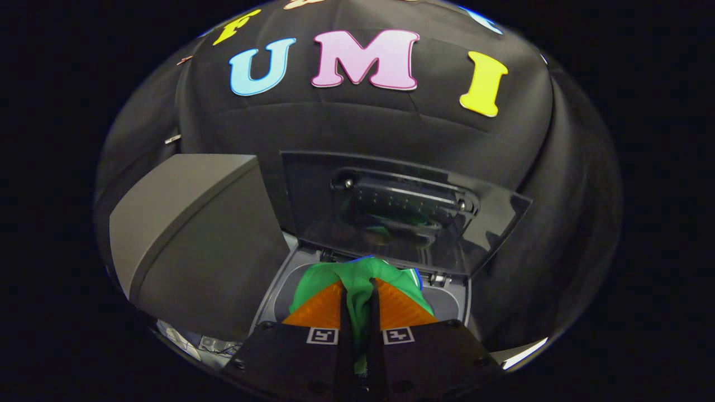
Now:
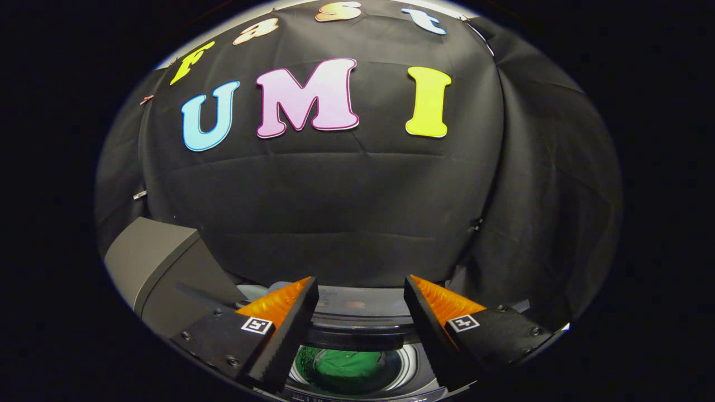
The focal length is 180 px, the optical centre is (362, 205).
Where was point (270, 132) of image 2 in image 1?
[325, 82]
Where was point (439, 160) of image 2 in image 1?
[485, 136]
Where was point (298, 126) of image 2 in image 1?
[356, 80]
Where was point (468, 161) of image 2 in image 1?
[509, 143]
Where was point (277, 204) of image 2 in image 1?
[323, 150]
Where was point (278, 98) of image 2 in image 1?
[337, 54]
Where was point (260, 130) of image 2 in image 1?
[315, 80]
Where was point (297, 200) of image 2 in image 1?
[344, 148]
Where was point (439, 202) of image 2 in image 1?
[476, 175]
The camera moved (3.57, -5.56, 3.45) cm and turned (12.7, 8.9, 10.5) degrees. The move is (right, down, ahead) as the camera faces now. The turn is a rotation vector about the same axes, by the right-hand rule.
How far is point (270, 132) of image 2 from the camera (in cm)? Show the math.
In image 1: (325, 82)
Lens distortion: too large to triangulate
Depth ≈ 50.0 cm
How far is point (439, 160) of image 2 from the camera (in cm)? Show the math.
In image 1: (485, 136)
Lens distortion: too large to triangulate
Depth ≈ 57.6 cm
